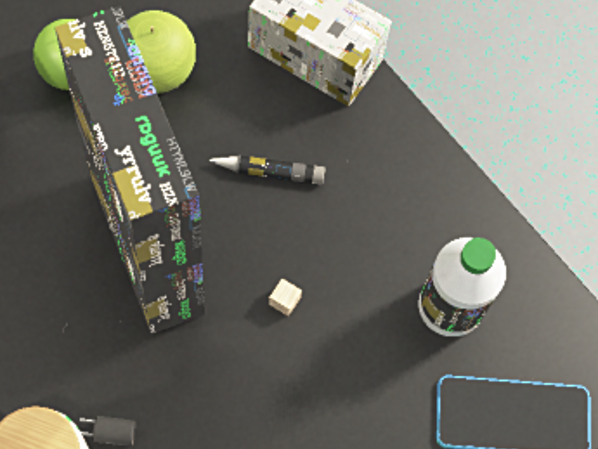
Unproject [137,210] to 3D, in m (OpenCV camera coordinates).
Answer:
(-0.123, -0.011, 0.955)

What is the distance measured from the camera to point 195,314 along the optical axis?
1225 millimetres

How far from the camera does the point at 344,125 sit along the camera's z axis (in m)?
1.323

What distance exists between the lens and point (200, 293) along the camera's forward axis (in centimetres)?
117.4

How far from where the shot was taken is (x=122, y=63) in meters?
1.002

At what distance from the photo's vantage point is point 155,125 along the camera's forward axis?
0.983m

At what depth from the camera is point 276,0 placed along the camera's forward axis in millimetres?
1282

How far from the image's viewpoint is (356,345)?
1234 millimetres

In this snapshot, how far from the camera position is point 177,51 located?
126.8 cm

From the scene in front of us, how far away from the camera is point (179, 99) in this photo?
4.344 feet
